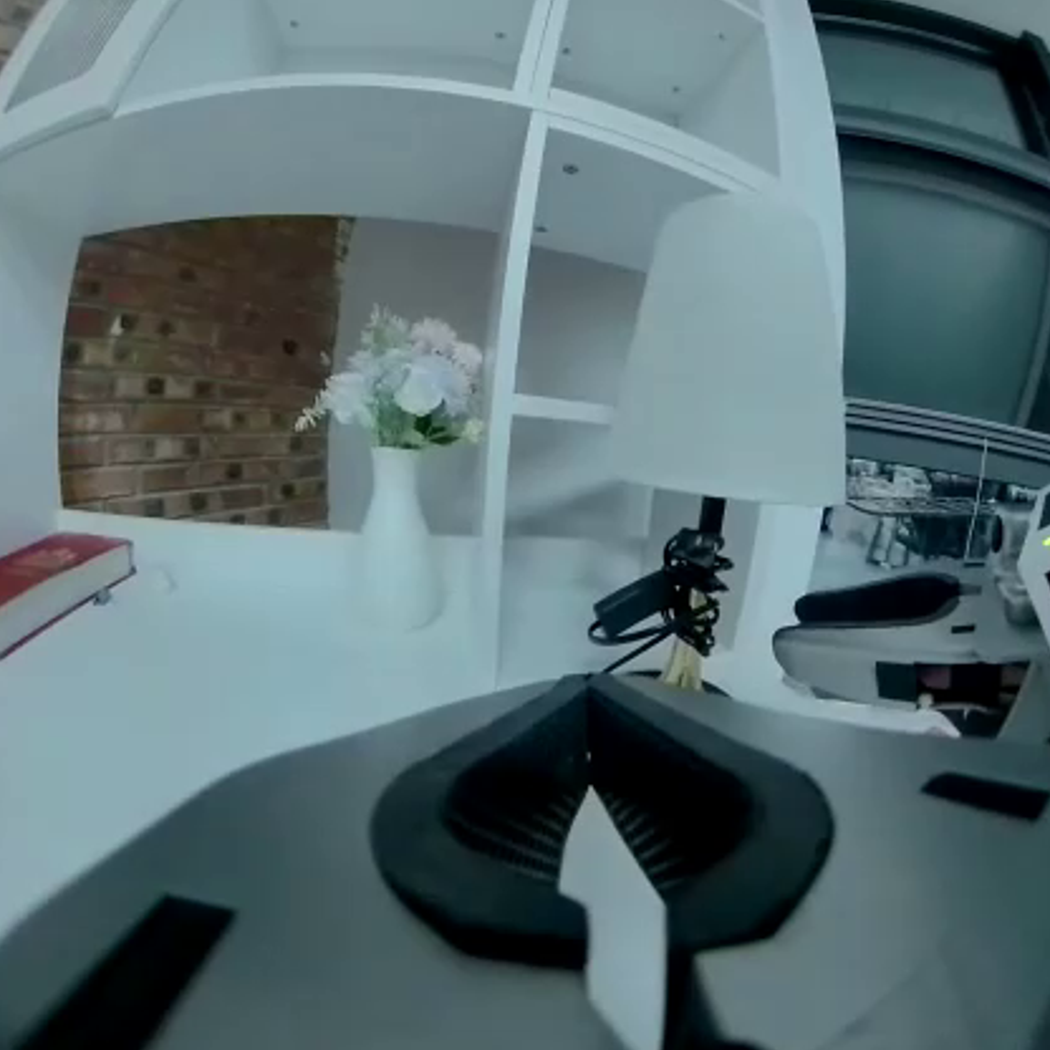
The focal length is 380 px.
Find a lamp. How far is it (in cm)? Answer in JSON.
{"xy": [725, 359], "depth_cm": 17.3}
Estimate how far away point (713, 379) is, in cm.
17.4
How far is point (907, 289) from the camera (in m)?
0.71
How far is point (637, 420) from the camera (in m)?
0.20
